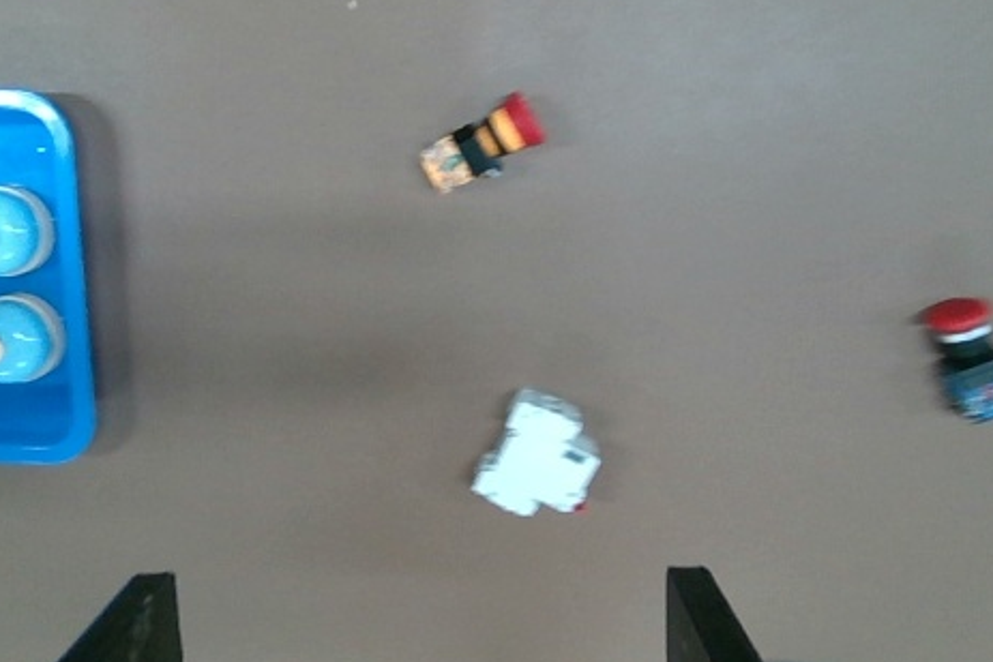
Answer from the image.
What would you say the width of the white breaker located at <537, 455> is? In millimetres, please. 69 mm
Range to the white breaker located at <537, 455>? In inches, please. 22.2 in
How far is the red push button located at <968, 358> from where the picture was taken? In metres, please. 0.546 m
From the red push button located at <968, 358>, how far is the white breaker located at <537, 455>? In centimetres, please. 29.3 cm
